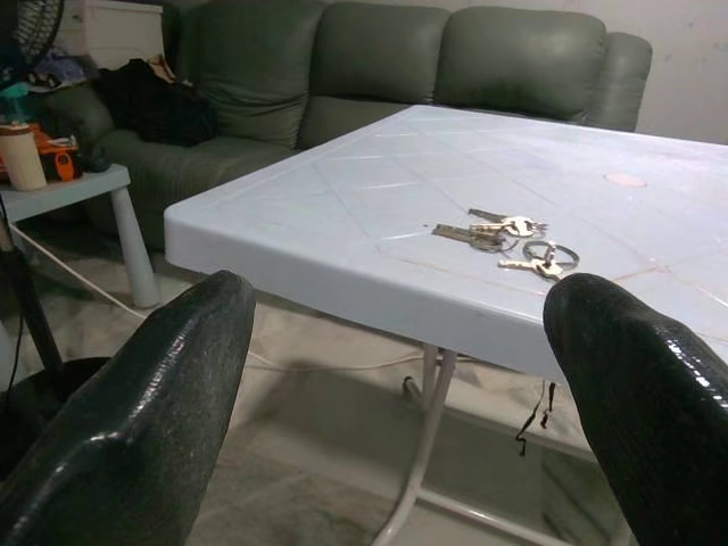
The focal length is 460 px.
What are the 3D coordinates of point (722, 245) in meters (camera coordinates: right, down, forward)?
(0.316, -0.020, 0.403)

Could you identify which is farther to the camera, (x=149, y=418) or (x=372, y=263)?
(x=372, y=263)

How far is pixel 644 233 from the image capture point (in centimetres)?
41.3

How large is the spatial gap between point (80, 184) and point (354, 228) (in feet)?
3.69

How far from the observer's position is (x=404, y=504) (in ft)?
2.66

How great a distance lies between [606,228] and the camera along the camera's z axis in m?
0.42

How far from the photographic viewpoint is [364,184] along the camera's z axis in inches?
18.82

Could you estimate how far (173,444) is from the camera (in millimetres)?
63

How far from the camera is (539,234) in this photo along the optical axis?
0.39 meters

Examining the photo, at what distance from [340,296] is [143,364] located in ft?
0.80

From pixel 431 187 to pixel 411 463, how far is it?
30.05 inches

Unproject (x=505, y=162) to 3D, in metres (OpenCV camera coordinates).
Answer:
(0.192, -0.142, 0.619)

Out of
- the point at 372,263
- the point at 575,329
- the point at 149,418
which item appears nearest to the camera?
the point at 149,418

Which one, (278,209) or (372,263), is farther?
(278,209)

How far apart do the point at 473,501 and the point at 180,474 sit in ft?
3.40

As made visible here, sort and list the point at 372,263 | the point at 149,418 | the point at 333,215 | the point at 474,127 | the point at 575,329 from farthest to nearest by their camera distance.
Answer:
the point at 474,127 → the point at 333,215 → the point at 372,263 → the point at 575,329 → the point at 149,418

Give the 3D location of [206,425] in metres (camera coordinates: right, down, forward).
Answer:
(-0.024, 0.025, 0.073)

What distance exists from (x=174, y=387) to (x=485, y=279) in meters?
0.27

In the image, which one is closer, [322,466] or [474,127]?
[474,127]

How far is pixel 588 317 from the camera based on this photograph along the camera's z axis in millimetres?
85

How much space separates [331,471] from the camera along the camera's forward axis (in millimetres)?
1012

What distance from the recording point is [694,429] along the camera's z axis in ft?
0.20

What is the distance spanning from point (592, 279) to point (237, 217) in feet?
1.04
